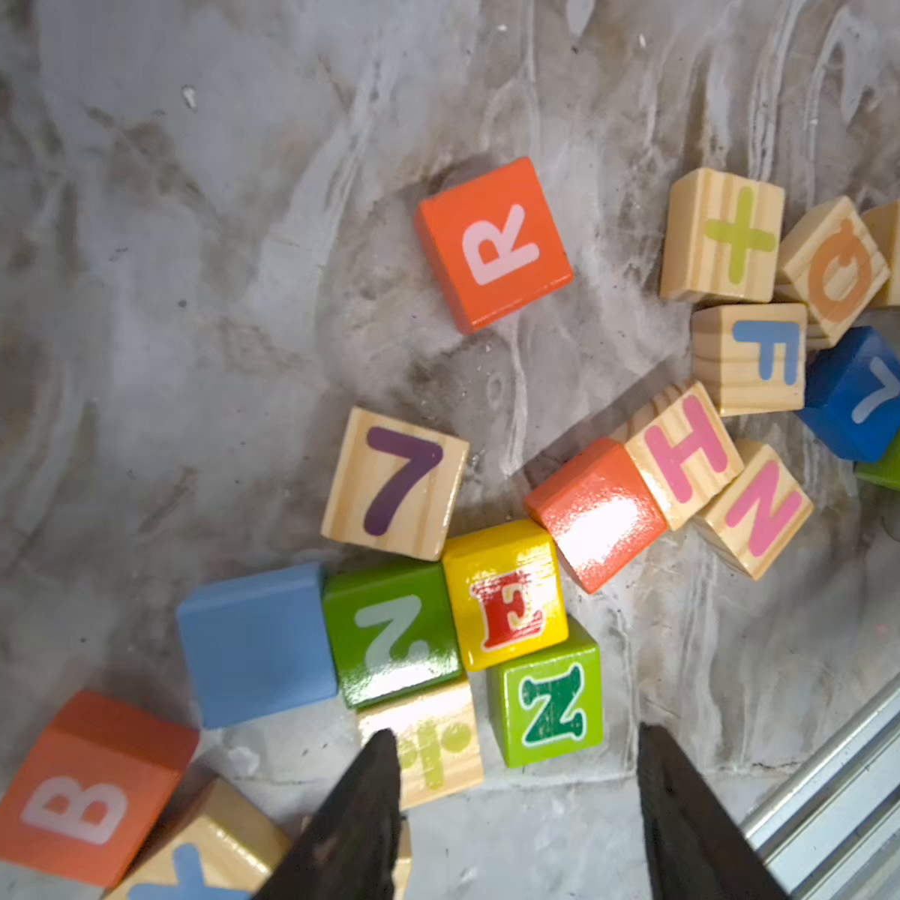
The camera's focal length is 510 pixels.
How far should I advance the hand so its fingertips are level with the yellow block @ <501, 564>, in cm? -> Around 4.2 cm forward.
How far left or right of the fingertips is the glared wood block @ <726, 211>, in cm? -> Estimate: 5.5 cm to the right.
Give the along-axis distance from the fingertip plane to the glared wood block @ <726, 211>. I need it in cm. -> Around 9.1 cm to go.
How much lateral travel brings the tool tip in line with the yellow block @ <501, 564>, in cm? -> Around 0.6 cm to the left.
